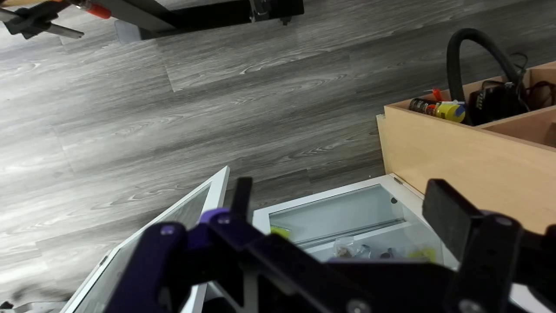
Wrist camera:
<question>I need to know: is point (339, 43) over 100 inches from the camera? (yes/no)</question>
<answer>no</answer>
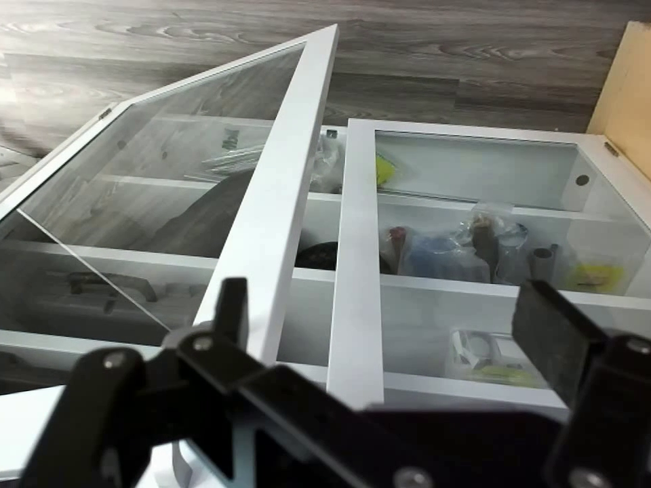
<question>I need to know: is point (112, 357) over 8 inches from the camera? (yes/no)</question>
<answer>no</answer>
